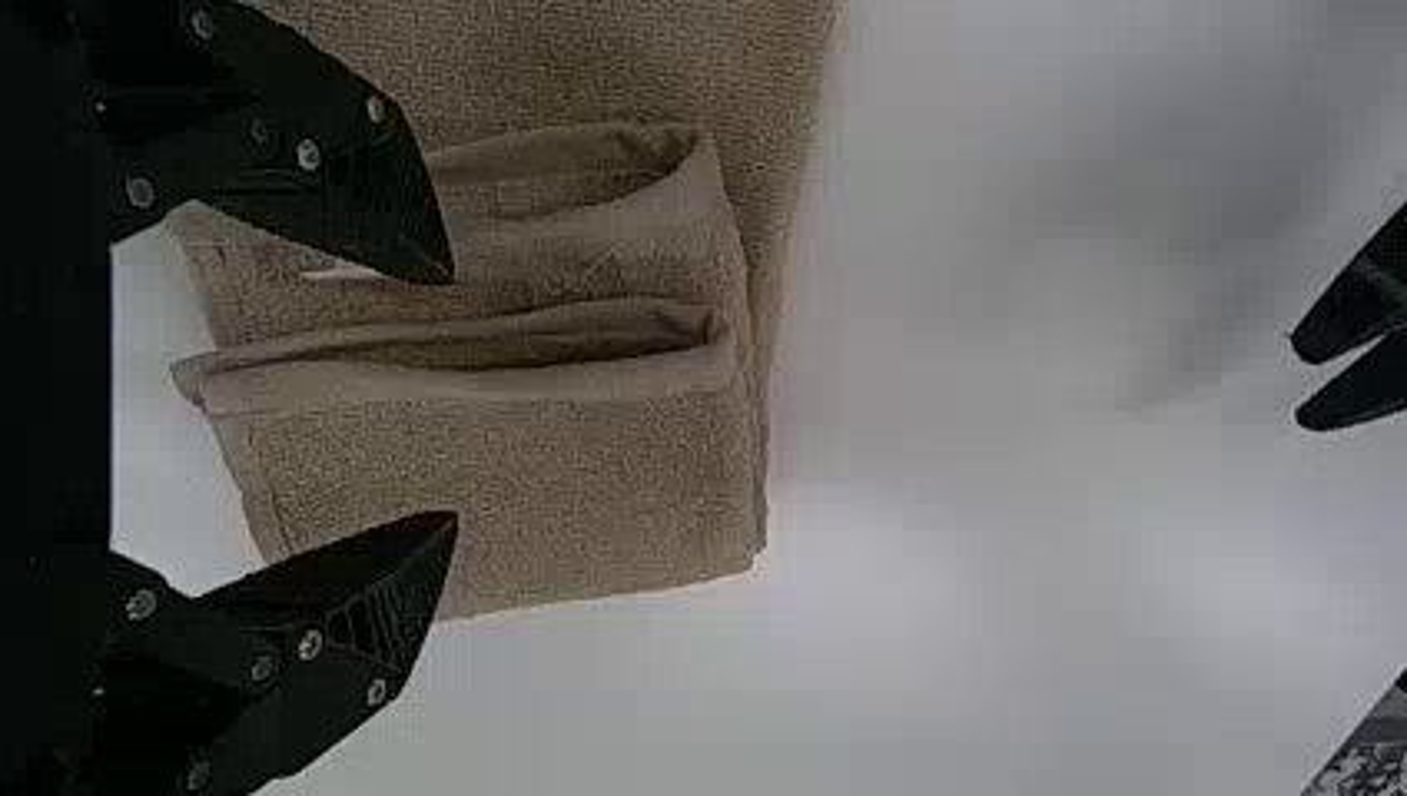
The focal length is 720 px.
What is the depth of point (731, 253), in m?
0.24
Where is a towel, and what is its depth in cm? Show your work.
Position in the image: (525, 399)
Edges: (207, 415), (752, 337)
Apparent size = √((752 - 207)² + (415 - 337)²) = 551 px
Actual size ≈ 18.4 cm
Depth = focal length × actual size / apparent size = 720 × 18.4 / 551 = 24.0 cm
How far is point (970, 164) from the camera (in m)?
0.27
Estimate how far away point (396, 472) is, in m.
0.26
